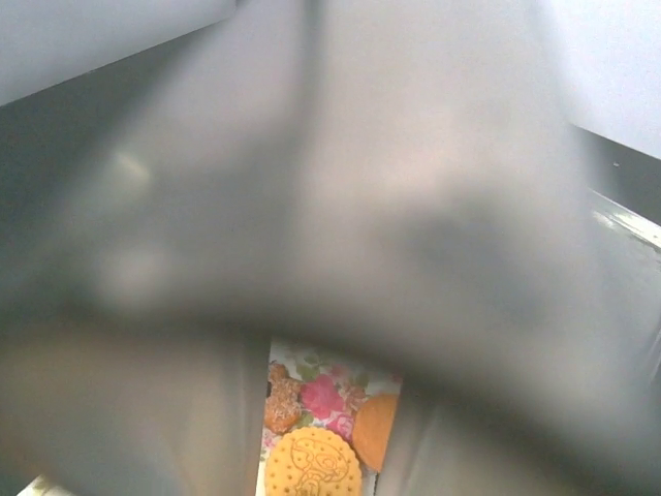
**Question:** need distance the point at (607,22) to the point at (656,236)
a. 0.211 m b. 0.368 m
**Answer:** a

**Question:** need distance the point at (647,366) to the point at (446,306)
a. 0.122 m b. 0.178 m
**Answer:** a

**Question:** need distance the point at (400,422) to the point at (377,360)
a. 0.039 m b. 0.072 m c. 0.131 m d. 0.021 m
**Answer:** a

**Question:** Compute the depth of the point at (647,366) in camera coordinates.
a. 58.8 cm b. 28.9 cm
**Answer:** b

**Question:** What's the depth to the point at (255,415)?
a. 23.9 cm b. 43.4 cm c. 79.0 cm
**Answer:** a

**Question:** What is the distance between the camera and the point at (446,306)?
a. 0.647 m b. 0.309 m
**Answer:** b

